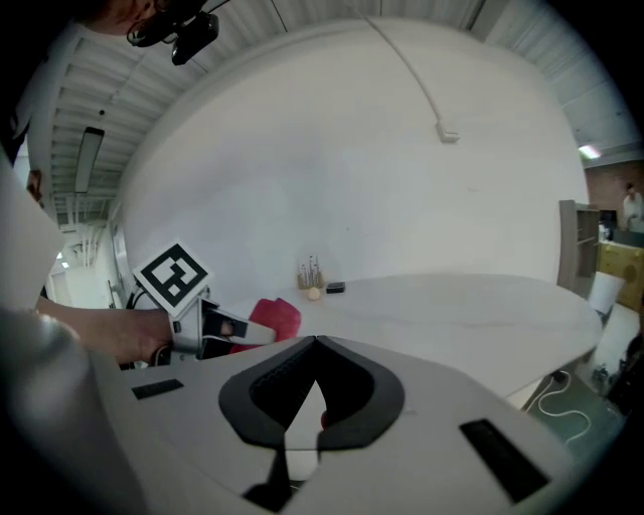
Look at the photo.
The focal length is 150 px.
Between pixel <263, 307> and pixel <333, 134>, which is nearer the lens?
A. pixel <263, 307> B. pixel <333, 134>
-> A.
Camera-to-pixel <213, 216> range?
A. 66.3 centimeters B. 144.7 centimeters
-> A.
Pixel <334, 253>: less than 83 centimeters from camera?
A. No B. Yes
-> B.
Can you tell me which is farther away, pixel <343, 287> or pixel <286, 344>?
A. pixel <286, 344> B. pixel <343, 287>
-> B.
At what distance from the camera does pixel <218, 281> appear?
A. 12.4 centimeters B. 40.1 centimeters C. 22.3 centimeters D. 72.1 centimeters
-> D.
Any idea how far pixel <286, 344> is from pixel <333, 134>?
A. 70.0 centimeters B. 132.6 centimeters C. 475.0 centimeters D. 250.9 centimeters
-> A.
